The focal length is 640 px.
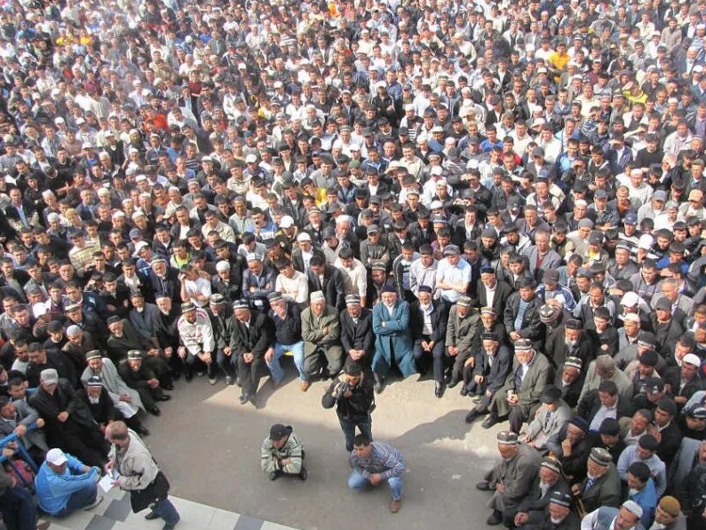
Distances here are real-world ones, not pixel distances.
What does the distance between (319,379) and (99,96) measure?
394 inches

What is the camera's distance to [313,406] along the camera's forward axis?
26.5 feet

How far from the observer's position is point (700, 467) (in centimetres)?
549

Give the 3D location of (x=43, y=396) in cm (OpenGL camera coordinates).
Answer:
(-334, -142, -688)

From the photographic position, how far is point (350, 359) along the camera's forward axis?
8.00 m

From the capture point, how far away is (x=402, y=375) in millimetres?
8391

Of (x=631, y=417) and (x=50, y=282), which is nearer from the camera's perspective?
(x=631, y=417)

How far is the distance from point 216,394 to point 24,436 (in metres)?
2.42

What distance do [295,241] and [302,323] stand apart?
67.3 inches

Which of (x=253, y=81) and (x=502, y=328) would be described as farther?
(x=253, y=81)

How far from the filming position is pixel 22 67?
16.4m

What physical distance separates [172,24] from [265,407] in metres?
12.6

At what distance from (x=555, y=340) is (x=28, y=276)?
24.0 ft

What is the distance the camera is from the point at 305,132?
39.5ft

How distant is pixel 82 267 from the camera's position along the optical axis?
955 centimetres

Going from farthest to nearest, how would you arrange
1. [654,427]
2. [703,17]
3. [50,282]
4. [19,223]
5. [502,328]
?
1. [703,17]
2. [19,223]
3. [50,282]
4. [502,328]
5. [654,427]

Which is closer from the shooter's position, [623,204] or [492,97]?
[623,204]

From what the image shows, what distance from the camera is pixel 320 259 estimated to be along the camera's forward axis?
8.35 metres

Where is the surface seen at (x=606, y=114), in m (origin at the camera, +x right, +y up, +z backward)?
(4.33, 2.57, -10.93)

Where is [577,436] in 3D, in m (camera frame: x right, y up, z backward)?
(2.13, -1.62, -6.01)

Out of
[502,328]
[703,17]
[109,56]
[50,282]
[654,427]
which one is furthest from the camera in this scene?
[109,56]

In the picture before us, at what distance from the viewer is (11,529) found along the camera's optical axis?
602 cm

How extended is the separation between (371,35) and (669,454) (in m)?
12.1
